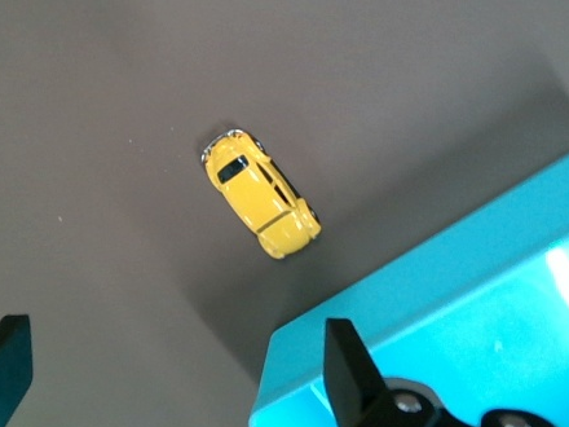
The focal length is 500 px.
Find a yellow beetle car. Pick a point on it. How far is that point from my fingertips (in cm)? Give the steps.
Where the fingertips would meet: at (182, 329), depth ≈ 16.4 cm
Yellow beetle car: at (242, 170), depth ≈ 36.1 cm
Forward = object depth − fingertip depth = 36.1 − 16.4 = 19.7 cm
Right of the fingertips ≈ 3.0 cm
Down from the fingertips ≈ -4.3 cm
Straight-line distance = √(forward² + right² + down²) = √(19.7² + 3.0² + (-4.3)²) = 20.4 cm
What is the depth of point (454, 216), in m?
0.38
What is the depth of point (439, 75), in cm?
36.0
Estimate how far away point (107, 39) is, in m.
0.39
